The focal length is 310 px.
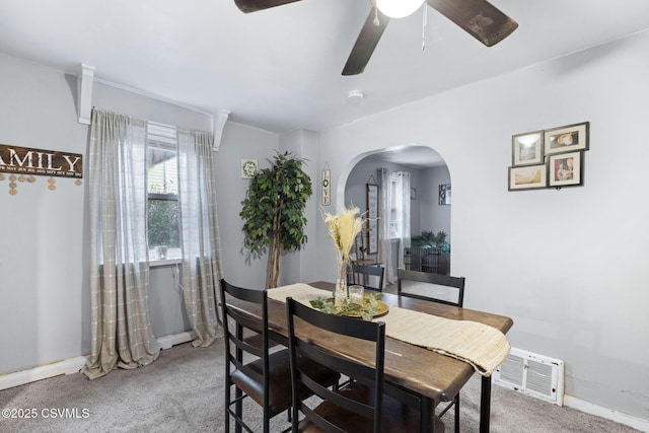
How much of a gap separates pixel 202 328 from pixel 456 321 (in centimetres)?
257

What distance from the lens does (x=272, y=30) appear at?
188 cm

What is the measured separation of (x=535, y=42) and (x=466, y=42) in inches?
17.7

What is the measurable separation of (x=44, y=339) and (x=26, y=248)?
2.35 feet

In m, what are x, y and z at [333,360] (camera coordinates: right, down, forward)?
(0.03, 0.52, 1.12)

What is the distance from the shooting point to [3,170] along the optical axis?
224cm

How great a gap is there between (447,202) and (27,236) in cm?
664

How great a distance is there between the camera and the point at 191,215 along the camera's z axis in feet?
10.2

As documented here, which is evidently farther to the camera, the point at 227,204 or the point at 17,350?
the point at 227,204

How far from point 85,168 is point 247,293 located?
2132mm

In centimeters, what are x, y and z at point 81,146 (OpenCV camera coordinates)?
(-202, -58, 256)

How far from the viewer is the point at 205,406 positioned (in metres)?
2.09

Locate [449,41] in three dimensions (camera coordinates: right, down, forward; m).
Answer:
(0.80, -1.12, 1.97)

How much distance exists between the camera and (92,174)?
2.52m

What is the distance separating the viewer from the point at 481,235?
2.55 meters

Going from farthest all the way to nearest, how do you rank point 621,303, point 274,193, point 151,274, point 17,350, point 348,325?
point 274,193 → point 151,274 → point 17,350 → point 621,303 → point 348,325

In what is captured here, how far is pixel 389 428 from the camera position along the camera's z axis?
1209mm

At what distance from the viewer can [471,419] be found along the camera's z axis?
1954 millimetres

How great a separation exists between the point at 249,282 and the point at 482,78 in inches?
125

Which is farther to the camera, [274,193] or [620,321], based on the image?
[274,193]

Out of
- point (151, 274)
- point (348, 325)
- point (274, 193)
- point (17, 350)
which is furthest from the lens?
point (274, 193)

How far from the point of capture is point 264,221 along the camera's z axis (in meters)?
3.54

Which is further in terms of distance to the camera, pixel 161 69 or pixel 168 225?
pixel 168 225
